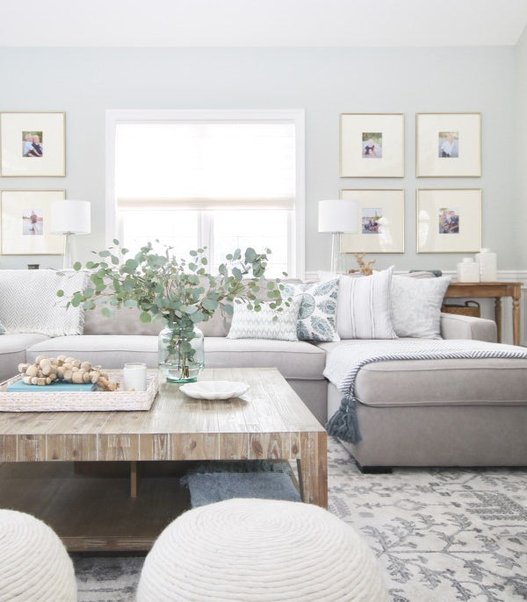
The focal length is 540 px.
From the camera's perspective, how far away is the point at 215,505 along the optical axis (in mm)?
1037

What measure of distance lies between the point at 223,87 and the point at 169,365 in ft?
10.8

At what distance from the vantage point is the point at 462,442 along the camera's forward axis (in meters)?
2.17

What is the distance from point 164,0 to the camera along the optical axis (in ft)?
13.8

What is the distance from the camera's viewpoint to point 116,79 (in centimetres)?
452

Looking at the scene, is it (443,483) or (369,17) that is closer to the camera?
(443,483)

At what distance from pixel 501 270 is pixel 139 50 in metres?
3.57

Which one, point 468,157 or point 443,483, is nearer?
point 443,483

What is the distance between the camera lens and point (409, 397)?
7.07 feet

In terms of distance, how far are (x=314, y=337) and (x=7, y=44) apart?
3624 mm

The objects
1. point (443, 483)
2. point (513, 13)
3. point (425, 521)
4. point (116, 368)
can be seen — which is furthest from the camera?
point (513, 13)

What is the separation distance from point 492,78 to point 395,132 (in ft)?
3.13

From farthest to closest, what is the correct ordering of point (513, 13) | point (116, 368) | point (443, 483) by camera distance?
point (513, 13)
point (116, 368)
point (443, 483)

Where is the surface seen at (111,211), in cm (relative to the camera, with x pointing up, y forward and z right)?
(74, 454, -127)

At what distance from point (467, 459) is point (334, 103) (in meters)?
3.34

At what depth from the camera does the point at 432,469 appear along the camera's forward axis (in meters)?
2.23

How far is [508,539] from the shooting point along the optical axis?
62.5 inches

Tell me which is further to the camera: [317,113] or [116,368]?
[317,113]

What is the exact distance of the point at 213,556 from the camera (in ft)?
2.73

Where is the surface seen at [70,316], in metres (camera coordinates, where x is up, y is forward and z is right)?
(-0.09, 3.19, -1.13)

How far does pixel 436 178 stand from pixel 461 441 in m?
3.02

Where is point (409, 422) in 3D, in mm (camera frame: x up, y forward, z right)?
(-483, 2164, 581)

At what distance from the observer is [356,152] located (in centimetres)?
460
